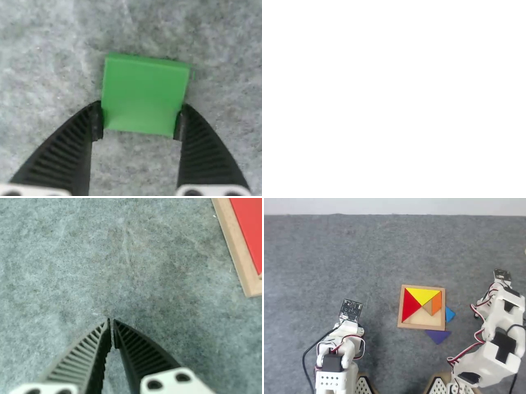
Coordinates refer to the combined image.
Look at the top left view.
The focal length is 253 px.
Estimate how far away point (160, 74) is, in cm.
10.8
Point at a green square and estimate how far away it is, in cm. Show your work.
Pixel: (145, 91)
Edges: (102, 89), (184, 100)
Span in pixels = √((184 - 102)² + (100 - 89)²) = 83 px
Actual span ≈ 3.7 cm
Depth = focal length · actual span / span in pixels = 253 · 3.7 / 83 = 11.3 cm
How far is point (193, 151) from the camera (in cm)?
9.4
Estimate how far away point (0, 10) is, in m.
0.11
